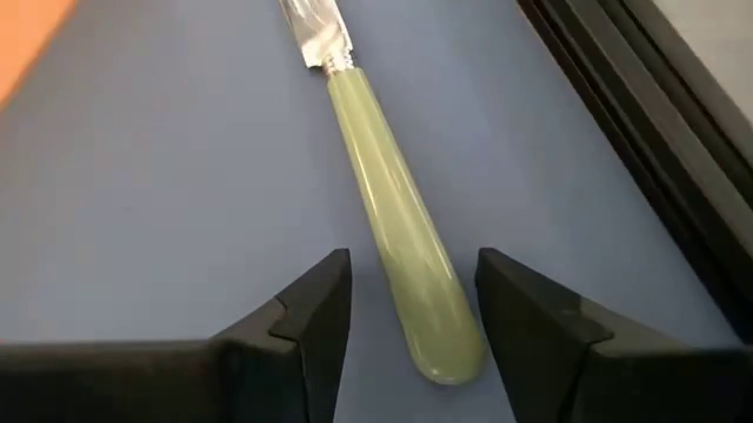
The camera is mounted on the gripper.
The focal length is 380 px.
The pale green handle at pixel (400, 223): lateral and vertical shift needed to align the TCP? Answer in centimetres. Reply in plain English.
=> It needs 0.3cm to the left and 1.3cm up.
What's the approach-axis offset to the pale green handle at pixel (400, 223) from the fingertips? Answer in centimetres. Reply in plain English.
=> Approx. 0.6cm.
